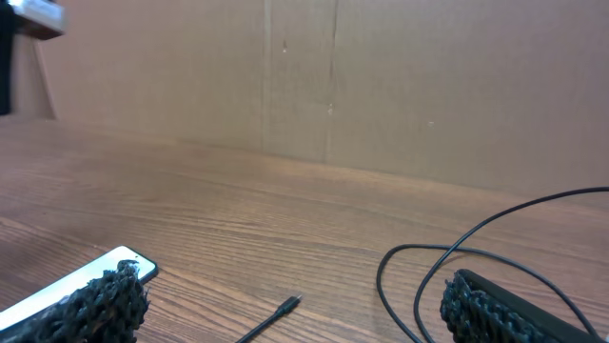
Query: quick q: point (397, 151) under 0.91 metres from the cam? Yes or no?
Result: Yes.
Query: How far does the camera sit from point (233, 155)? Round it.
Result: It's roughly 0.69 metres from the lens.
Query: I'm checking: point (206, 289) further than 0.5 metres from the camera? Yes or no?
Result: No.
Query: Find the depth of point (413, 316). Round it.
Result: Approximately 0.31 metres.
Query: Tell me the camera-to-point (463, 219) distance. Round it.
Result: The depth is 0.48 metres.
